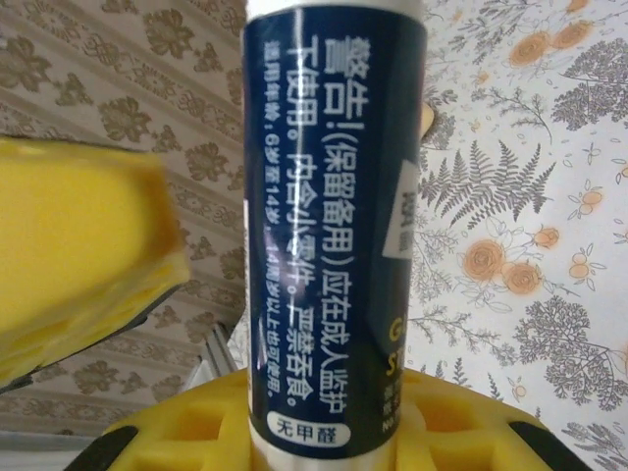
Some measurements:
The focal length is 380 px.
Prompt: What's nearer the camera in this picture, the point at (462, 381) or the upright glue stick at (333, 196)?
Response: upright glue stick at (333, 196)

Prompt: What distance is the point at (192, 290) from the camera at? (Unit: centimetres) Round it.
Response: 69

Prompt: How far off is the point at (134, 424) from whoever took this picture? (Unit: centimetres) Round it.
Response: 6

